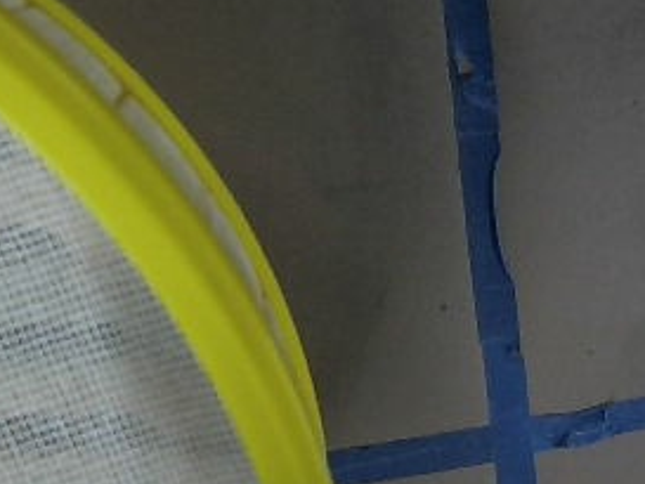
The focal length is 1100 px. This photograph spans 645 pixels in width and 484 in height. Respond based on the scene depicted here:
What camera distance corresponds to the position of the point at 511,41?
9.95 inches

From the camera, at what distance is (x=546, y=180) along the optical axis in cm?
26.1

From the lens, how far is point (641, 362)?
275mm

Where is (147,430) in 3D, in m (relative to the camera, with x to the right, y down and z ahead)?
(-0.025, 0.027, 0.157)

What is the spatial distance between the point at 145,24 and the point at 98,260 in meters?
0.10

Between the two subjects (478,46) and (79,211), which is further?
(478,46)

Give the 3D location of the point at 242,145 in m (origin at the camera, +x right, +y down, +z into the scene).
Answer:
(-0.018, -0.022, 0.249)

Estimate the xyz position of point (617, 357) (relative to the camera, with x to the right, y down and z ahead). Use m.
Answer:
(0.072, 0.028, 0.274)

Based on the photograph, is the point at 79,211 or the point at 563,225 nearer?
the point at 79,211

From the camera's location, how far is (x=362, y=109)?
0.25 metres

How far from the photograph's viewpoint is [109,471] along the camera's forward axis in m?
0.16

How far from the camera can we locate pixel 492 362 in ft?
0.88

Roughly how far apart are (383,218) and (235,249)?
125 mm

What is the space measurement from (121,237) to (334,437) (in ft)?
0.52

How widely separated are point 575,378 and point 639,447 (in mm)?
25

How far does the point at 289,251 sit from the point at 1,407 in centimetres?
10.8

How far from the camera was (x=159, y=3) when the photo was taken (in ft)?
0.79

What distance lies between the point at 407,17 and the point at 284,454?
145 millimetres

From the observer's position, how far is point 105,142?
116 millimetres

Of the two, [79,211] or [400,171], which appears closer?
[79,211]

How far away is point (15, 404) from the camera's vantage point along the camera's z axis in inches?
6.21
